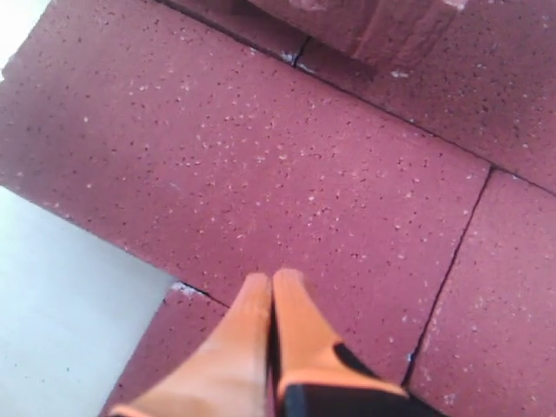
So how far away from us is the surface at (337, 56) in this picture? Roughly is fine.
22 cm

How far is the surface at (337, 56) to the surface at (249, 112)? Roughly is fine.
5 cm

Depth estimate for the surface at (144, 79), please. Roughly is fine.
21 cm

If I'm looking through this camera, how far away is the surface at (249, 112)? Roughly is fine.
21 cm

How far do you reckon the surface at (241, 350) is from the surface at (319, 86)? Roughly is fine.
16 cm

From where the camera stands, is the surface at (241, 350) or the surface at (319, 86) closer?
The surface at (241, 350)

